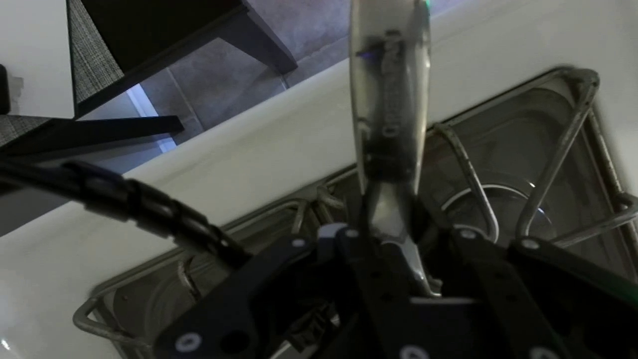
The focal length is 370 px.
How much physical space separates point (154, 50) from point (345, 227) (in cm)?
40.4

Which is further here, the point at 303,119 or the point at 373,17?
the point at 303,119

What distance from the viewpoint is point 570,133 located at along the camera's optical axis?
240 mm

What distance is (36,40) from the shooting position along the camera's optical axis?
16.72 inches

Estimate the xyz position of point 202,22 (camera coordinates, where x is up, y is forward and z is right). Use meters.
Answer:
(0.185, 0.428, -0.140)

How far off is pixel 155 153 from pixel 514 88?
1.019m

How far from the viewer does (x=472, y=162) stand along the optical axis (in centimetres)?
29.0

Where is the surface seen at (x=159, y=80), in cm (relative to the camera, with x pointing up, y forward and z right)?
(31.3, 114.0, -50.6)

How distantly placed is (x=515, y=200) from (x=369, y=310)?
25.6 cm

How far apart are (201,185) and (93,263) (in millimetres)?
115

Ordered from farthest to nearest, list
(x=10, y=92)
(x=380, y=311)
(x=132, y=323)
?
(x=10, y=92) > (x=132, y=323) > (x=380, y=311)

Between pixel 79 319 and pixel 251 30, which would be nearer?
pixel 79 319

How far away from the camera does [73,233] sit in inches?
11.62

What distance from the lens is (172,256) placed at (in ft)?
0.988

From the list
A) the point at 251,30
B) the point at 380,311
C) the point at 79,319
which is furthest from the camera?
the point at 251,30

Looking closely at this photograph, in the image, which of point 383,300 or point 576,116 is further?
point 576,116

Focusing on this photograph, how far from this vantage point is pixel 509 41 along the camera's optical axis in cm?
26.1

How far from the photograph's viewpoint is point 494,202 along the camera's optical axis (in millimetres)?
295

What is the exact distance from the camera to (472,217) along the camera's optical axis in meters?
0.296

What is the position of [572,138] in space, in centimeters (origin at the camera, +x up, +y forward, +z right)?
(2.8, 24.1, 16.5)

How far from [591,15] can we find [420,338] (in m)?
0.287

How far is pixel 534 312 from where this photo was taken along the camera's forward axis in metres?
0.081

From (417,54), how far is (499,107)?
0.182 metres
